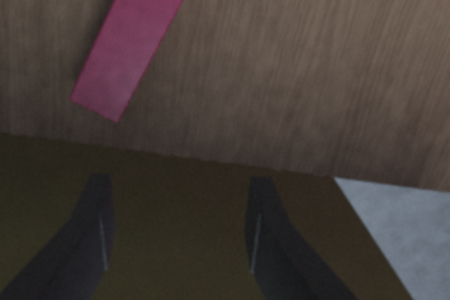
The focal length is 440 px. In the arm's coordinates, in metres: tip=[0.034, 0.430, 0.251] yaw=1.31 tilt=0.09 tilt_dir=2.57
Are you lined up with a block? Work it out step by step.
Block: at (129, 36)
Going straight down, the gripper lands at: (174, 31)
Offset right in the image ≈ -0.036 m
Offset up in the image ≈ 0.003 m
Image right, in the arm's axes = (cos(yaw), sin(yaw)) = (cos(1.31), sin(1.31)) = (0.258, 0.966)
Image up, in the arm's axes = (-sin(yaw), cos(yaw)) = (-0.966, 0.258)
Move = offset right × image right + offset up × image up = -0.036 × (0.258, 0.966) + 0.003 × (-0.966, 0.258) = (-0.012, -0.034) m
Target = tip + move = (0.034, 0.430) + (-0.012, -0.034) = (0.022, 0.396) m
Length of the move = √((-0.012)² + (-0.034)²) = 0.036 m
Lined up (within 0.02 m)? 0.036 ≥ 0.02, so no
